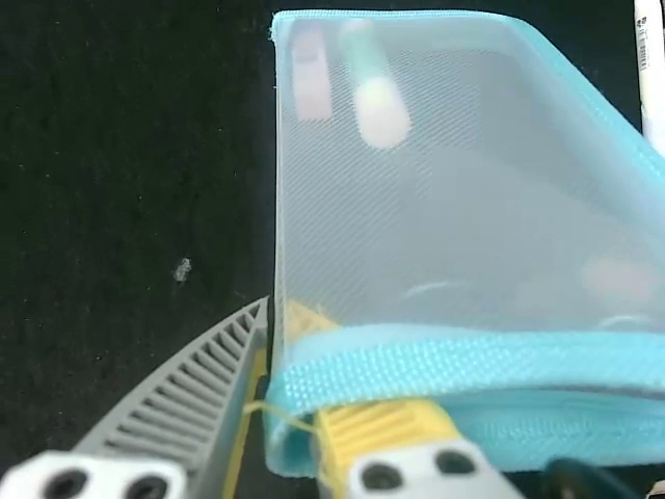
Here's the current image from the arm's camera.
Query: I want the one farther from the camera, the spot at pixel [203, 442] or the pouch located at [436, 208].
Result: The pouch located at [436, 208]
